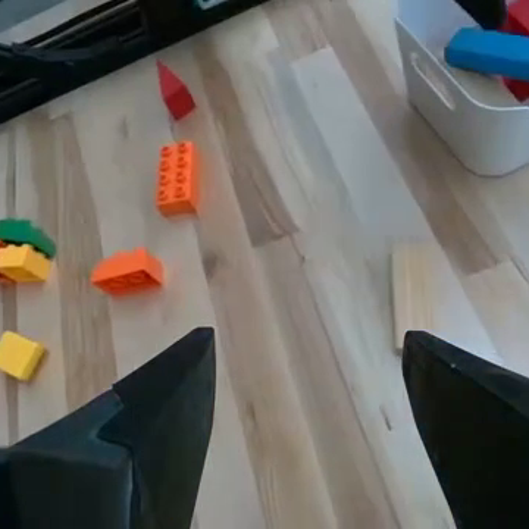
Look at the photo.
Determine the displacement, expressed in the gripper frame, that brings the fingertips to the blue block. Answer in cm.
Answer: right: 14.4 cm, up: 8.1 cm, forward: 27.0 cm
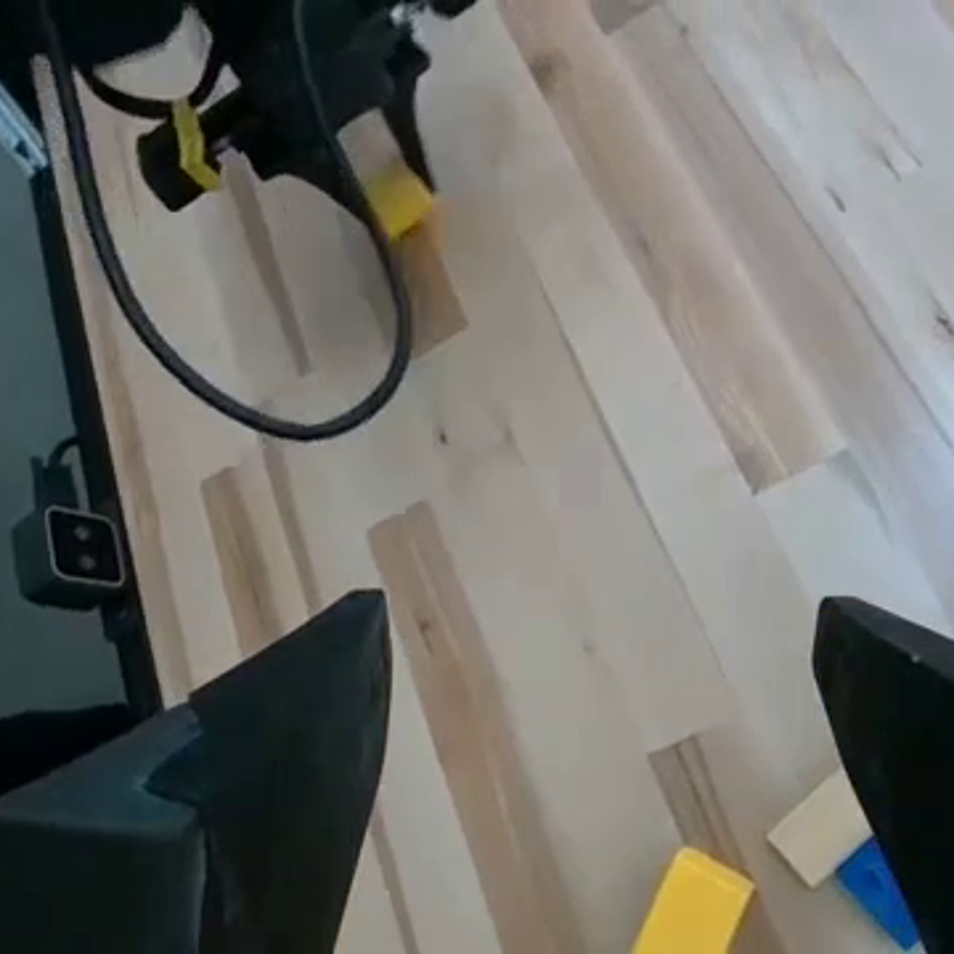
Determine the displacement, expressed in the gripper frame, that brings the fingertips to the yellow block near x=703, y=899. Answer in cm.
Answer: right: 5.2 cm, down: 19.4 cm, forward: 14.1 cm
